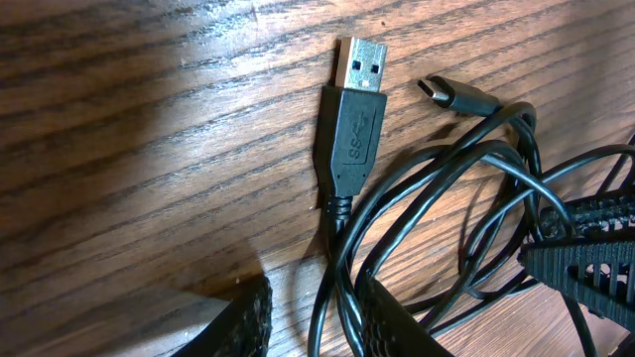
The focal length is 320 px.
Question: In this picture, the stiff USB plug seen at (356, 110) is left of the gripper or right?
Answer: Right

Question: What's the range from the camera to the stiff USB plug seen at (356, 110)? No need to be exact.
Answer: 3 inches

